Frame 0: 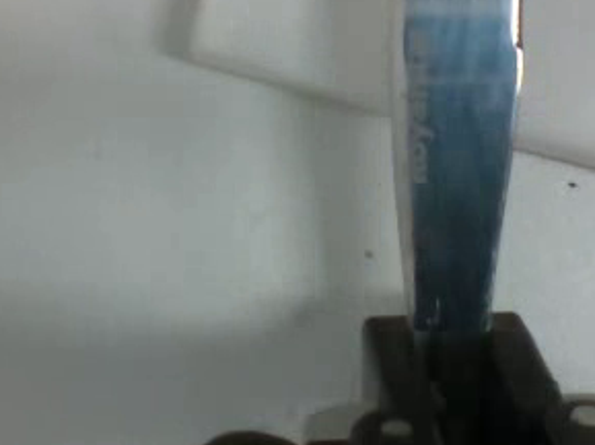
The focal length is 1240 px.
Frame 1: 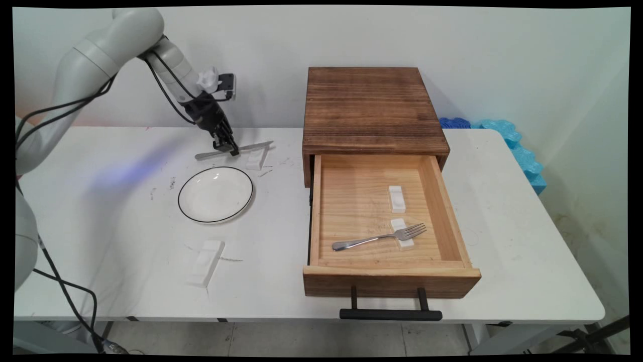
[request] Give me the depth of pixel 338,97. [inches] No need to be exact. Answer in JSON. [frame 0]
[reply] {"value_in": 9}
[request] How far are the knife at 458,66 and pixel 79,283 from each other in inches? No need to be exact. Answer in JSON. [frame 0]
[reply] {"value_in": 3}
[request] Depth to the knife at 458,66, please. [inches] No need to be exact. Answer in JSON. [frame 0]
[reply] {"value_in": 7}
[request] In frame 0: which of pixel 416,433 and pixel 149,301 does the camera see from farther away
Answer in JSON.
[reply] {"value": "pixel 149,301"}
